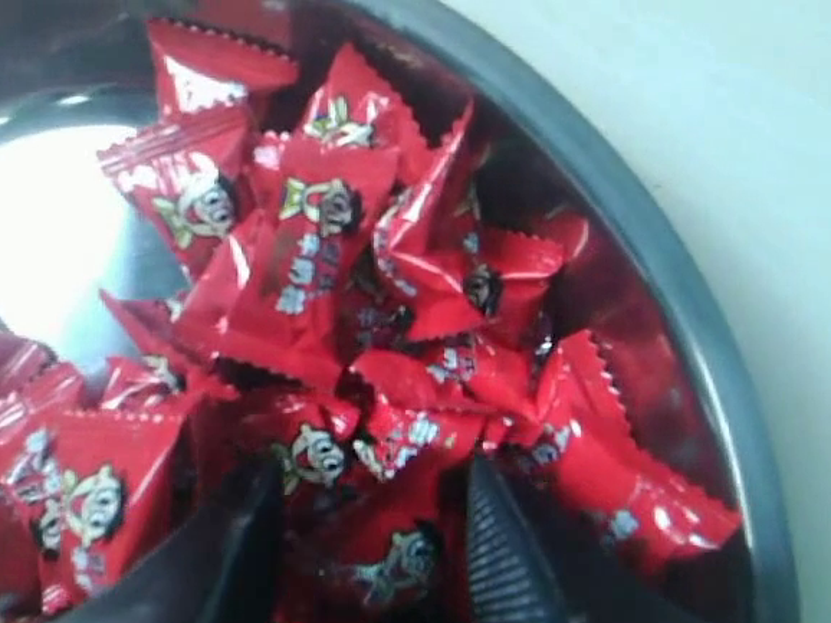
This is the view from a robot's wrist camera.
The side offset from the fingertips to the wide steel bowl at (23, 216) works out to 7.7 centimetres to the left.
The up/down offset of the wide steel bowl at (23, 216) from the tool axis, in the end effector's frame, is 3.8 centimetres up.
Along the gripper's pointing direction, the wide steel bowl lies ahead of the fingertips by 5.3 centimetres.
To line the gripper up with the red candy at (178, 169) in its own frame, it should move 3.7 centimetres to the left and 5.1 centimetres up.
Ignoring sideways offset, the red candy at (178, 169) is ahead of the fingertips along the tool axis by 3.3 centimetres.
